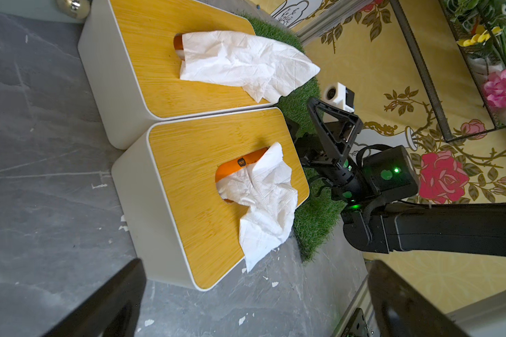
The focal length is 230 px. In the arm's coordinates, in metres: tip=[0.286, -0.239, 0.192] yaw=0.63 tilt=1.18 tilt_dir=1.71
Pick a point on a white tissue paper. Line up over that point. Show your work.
White tissue paper: pixel (232, 58)
Going straight down, the gripper lands at: (98, 273)
Error right in the picture ≈ 0.024 m
Error up in the picture ≈ 0.169 m
Picture right, in the arm's axes = (cos(yaw), sin(yaw)) = (cos(0.63), sin(0.63)) = (0.808, 0.589)
Picture up, in the arm's axes = (-sin(yaw), cos(yaw)) = (-0.589, 0.808)
Move = error right · picture right + error up · picture up = 0.024 · (0.808, 0.589) + 0.169 · (-0.589, 0.808) = (-0.080, 0.151) m
Target = tip + move = (0.286, -0.239) + (-0.080, 0.151) = (0.206, -0.088) m
Distance to move = √((-0.080)² + 0.151²) = 0.171 m
Lined up already (within 0.02 m)? 0.171 ≥ 0.02, so no
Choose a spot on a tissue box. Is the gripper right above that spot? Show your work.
Tissue box: pixel (182, 222)
Going straight down, the gripper lands at: (98, 273)
Error right in the picture ≈ 0.018 m
Error up in the picture ≈ 0.031 m
Picture right, in the arm's axes = (cos(yaw), sin(yaw)) = (cos(0.63), sin(0.63)) = (0.808, 0.589)
Picture up, in the arm's axes = (-sin(yaw), cos(yaw)) = (-0.589, 0.808)
Move = error right · picture right + error up · picture up = 0.018 · (0.808, 0.589) + 0.031 · (-0.589, 0.808) = (-0.004, 0.036) m
Target = tip + move = (0.286, -0.239) + (-0.004, 0.036) = (0.282, -0.203) m
Distance to move = √((-0.004)² + 0.036²) = 0.036 m
Lined up (within 0.02 m)? 0.036 ≥ 0.02, so no
